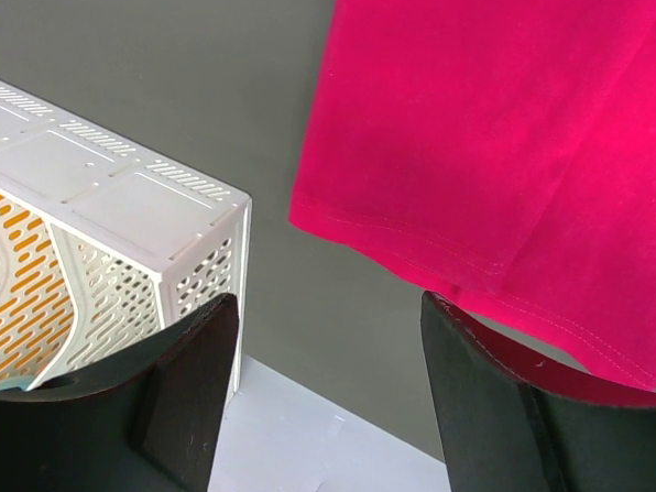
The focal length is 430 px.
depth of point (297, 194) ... 25.5 centimetres.
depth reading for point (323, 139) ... 22.6 centimetres.
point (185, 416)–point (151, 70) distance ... 23.7 centimetres.
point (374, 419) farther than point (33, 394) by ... 31.3 centimetres.
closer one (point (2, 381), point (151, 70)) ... Point (151, 70).
